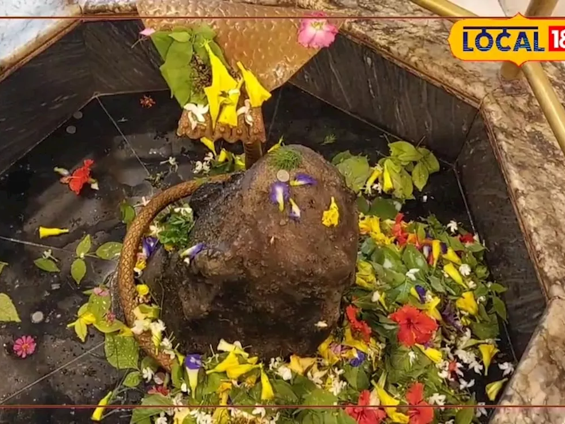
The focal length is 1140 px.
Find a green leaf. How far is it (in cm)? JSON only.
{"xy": [178, 82], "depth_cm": 189.0}
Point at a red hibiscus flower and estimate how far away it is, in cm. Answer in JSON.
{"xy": [413, 325], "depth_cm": 216.7}
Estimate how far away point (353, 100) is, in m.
2.545
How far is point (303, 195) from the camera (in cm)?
180.5
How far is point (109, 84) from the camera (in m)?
2.600
